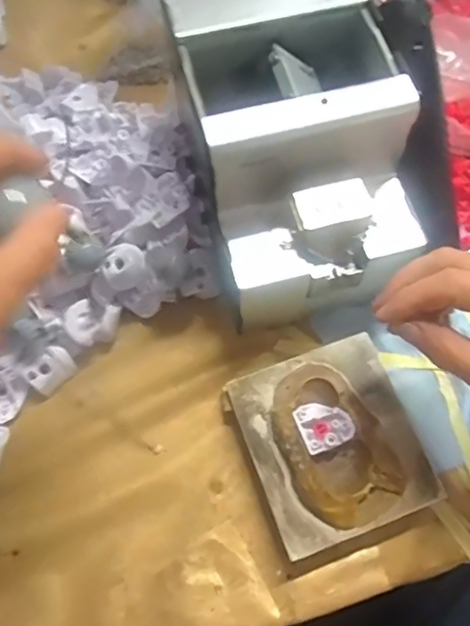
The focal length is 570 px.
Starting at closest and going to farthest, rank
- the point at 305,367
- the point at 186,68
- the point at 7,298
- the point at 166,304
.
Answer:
1. the point at 7,298
2. the point at 186,68
3. the point at 305,367
4. the point at 166,304

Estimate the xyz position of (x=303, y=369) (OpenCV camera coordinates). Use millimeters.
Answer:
(45, 37, 376)

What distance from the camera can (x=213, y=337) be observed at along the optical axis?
1.340 feet

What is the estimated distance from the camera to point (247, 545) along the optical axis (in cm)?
35.6

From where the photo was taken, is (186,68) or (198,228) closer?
(186,68)

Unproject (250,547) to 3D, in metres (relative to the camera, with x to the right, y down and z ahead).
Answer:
(0.010, 0.146, 0.355)

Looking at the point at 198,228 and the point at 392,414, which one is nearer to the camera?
the point at 392,414

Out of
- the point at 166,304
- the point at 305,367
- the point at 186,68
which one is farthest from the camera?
the point at 166,304

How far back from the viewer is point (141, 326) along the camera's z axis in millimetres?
417

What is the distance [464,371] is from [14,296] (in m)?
0.202

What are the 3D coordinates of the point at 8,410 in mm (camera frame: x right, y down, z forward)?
(-155, 66, 393)

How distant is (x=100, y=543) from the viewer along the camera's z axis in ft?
1.177

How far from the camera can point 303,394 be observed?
36.2 cm

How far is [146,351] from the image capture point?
0.407 meters

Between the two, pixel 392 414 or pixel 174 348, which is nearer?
pixel 392 414

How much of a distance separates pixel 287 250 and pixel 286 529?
0.168m

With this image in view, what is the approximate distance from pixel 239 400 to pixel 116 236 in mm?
142

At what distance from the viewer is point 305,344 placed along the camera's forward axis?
407mm

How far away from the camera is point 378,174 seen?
14.61 inches

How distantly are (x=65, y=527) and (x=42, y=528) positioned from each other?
1.4 cm

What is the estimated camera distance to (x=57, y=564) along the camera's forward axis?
0.355 meters

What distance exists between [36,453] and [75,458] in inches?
1.01
